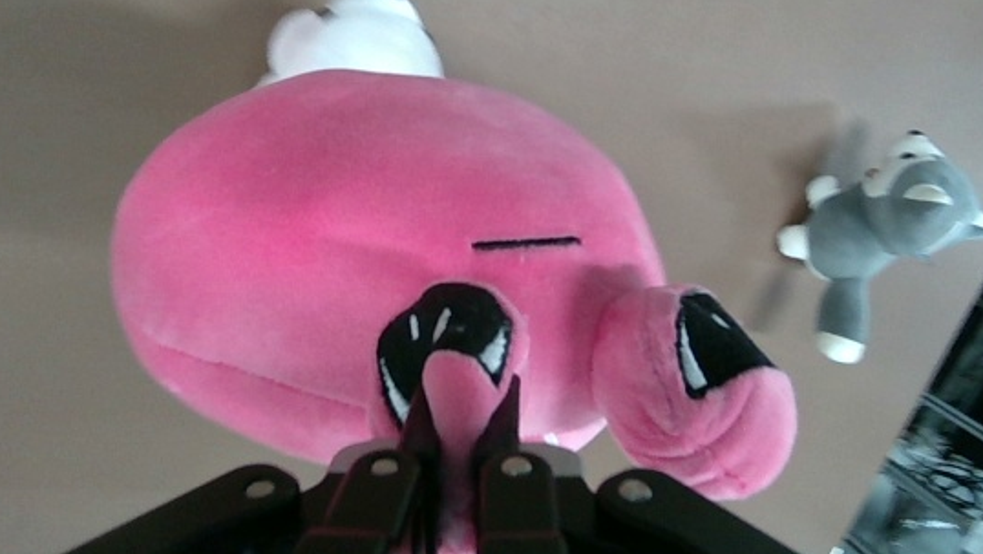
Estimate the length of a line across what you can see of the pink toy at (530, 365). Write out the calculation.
True span ≈ 17.5 cm
Edge pixels: (175, 132), (730, 496)
Span in pixels = √((730 - 175)² + (496 - 132)²) = 664 px
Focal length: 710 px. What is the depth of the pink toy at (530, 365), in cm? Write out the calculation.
Distance from the camera = focal length × true span / span in pixels = 710 × 17.5 / 664 = 18.7 cm
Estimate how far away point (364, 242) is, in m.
0.185
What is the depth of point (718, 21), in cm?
70.6
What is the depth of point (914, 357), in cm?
110.1
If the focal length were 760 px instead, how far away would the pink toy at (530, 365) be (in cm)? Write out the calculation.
Distance from the camera = focal length × true span / span in pixels = 760 × 17.5 / 664 = 20.0 cm
